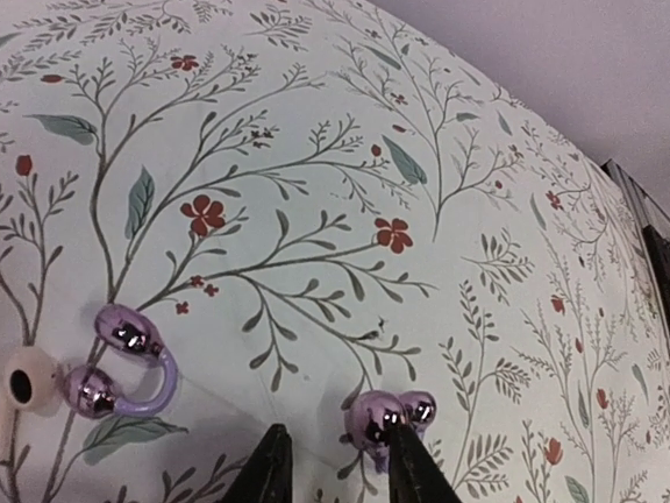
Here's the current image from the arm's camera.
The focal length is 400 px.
Query: Can you tell how far the point at (553,388) is from the camera in inches? Leave out the unit.
Result: 6
Query: Can you tell how far the point at (404,225) is from the camera in inches? Leave out the unit.
Result: 7
Query: Identify the one closer to the camera: the point at (226,340) or the point at (536,113).
Result: point at (226,340)
Query: How far from the camera would you say the point at (508,293) is in inches? Leave out the unit.
Result: 7
Query: For my depth test, please say which of the point at (219,27) and the point at (86,278) is the farther object.
Result: point at (219,27)
Query: For the log: distance between the point at (553,388) and the point at (226,340) in inches? Leave out the unit.
Result: 6
Query: How far are the point at (86,278) and the point at (219,27) from each other in inches? Leave out the unit.
Result: 6
